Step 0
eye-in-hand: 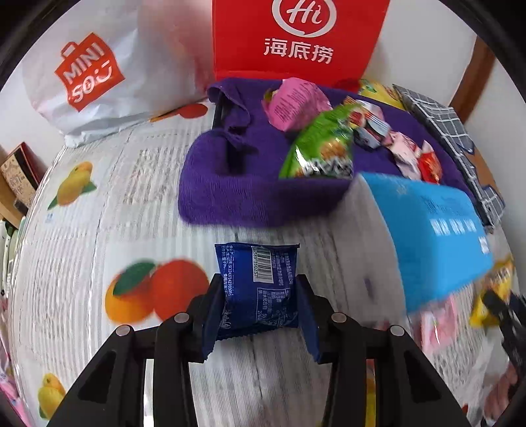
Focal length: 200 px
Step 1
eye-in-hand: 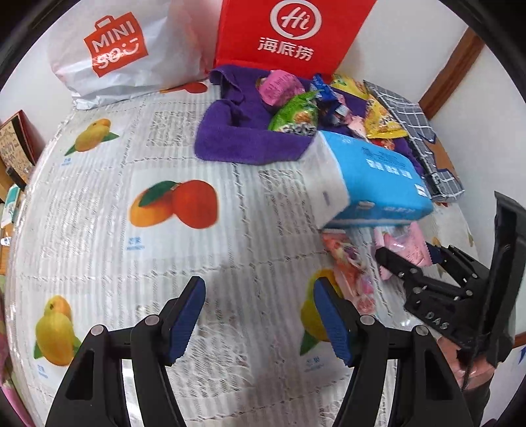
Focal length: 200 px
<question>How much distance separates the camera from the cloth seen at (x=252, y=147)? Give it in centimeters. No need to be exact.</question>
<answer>Looks like 19 cm.</answer>
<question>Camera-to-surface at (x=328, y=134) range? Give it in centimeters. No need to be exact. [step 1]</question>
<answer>Depth: 17 cm.</answer>
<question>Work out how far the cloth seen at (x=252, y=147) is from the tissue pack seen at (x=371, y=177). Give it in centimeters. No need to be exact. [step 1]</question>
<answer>My estimate is 12 cm.</answer>
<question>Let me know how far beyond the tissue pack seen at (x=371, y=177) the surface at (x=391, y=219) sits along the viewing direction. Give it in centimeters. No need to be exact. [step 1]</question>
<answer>The surface at (x=391, y=219) is 3 cm farther back.</answer>
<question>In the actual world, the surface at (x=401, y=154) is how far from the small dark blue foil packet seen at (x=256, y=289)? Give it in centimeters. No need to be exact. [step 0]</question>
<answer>The distance is about 22 cm.</answer>
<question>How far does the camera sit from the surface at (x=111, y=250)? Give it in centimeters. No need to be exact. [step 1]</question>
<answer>14 cm, roughly.</answer>
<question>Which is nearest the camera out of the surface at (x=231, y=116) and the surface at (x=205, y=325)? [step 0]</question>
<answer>Pretty sure it's the surface at (x=205, y=325).</answer>
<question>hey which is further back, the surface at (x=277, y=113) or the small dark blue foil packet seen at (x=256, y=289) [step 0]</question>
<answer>The surface at (x=277, y=113) is further away.</answer>
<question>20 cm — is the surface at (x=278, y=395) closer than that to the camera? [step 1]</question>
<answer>Yep.</answer>
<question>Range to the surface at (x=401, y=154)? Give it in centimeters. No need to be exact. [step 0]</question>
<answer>Estimated at 18 cm.</answer>
